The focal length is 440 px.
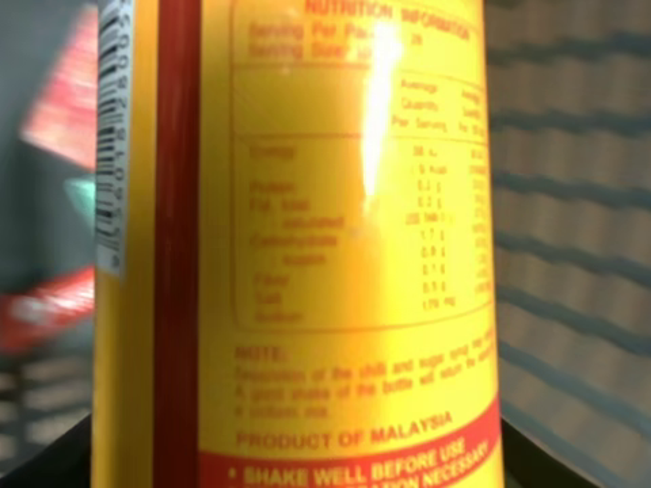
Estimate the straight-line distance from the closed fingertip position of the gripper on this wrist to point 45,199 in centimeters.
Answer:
19.5

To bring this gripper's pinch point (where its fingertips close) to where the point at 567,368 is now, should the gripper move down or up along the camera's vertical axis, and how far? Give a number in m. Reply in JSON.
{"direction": "down", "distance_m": 0.032}

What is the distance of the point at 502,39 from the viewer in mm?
257

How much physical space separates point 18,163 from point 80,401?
0.125 meters

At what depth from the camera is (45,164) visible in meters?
0.216

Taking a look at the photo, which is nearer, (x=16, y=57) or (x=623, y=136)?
(x=16, y=57)

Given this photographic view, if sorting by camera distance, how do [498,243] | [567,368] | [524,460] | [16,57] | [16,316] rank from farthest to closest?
[498,243] > [567,368] > [16,316] > [16,57] > [524,460]

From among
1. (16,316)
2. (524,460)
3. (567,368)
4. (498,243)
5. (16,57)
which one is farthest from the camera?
(498,243)

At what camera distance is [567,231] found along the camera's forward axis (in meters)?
0.244

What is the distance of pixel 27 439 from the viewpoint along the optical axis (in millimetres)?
191

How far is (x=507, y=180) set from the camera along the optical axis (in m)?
0.266

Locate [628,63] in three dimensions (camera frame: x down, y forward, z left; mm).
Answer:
(-84, 214, -141)

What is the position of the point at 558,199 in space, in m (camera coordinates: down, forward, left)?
(-0.024, 0.247, -0.125)

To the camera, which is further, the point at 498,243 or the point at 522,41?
the point at 498,243

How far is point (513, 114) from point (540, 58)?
3.1cm

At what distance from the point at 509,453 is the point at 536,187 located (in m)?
0.221

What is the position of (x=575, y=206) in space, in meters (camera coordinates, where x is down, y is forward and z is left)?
(-0.020, 0.240, -0.131)

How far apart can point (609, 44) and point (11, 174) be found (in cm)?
29.9

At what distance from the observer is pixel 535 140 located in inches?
9.89

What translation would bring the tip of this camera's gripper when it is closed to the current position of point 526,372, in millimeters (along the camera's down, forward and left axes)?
(36, 154, -118)

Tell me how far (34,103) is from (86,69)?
0.037m

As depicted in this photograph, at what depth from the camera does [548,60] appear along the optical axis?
240 mm

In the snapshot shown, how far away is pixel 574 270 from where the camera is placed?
0.244 meters

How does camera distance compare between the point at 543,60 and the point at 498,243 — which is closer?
the point at 543,60

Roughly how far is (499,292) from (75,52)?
0.266 metres

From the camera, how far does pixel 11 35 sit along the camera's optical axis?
195 mm

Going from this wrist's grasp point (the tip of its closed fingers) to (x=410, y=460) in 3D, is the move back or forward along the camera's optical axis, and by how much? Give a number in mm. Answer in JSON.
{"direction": "back", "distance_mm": 40}
